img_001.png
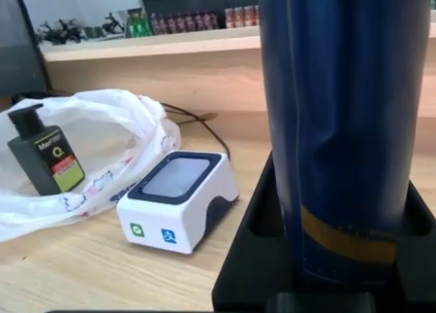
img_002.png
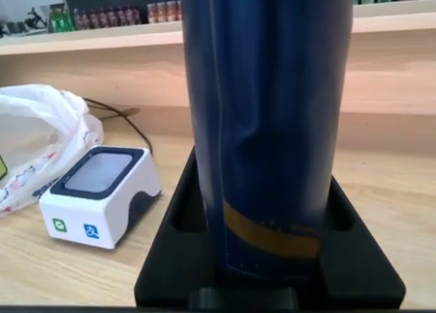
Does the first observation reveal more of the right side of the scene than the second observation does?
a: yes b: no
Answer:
b
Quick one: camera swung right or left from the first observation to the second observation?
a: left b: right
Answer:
b
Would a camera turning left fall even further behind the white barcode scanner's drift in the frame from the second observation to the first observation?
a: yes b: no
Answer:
a
